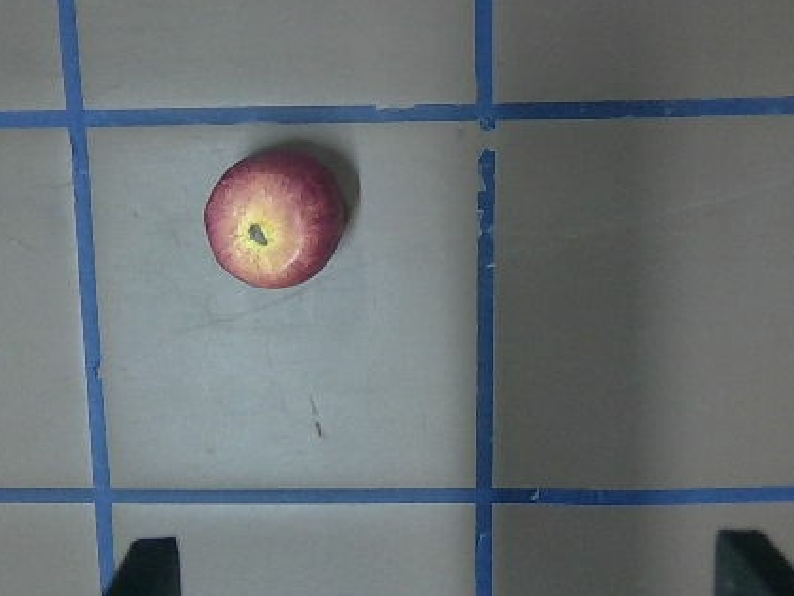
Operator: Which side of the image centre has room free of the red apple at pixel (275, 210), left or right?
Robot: right
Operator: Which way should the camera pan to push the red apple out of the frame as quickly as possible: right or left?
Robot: right
